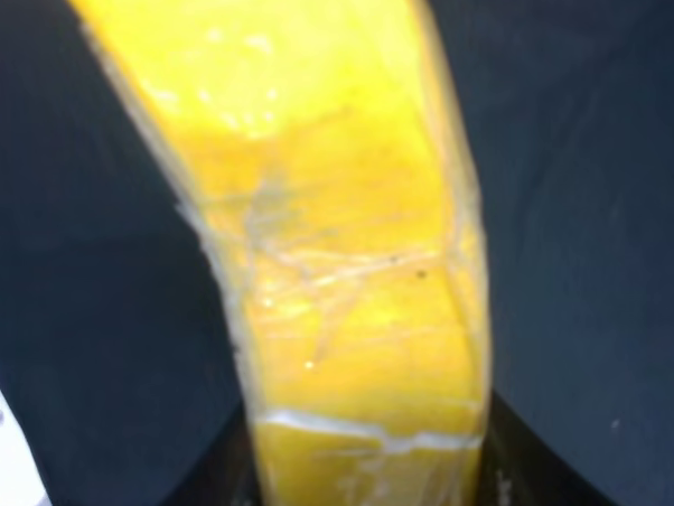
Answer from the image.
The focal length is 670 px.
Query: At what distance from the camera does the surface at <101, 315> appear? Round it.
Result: Close to 32 centimeters.
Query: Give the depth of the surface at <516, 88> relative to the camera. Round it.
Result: I'd say 30 centimeters.
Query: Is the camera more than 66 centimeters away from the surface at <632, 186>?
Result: No
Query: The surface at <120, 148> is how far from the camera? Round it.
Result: The camera is 30 centimeters from the surface at <120, 148>.
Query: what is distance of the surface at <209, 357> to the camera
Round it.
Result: Around 33 centimeters.
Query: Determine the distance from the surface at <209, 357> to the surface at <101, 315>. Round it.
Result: Best guess: 5 centimeters.
